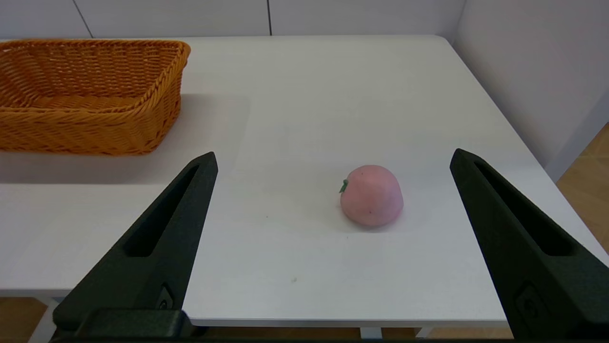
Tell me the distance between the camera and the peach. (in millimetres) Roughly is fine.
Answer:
270
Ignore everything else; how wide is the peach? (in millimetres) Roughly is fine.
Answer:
57
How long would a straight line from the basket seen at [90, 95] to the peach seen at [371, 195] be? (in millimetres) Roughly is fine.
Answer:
473
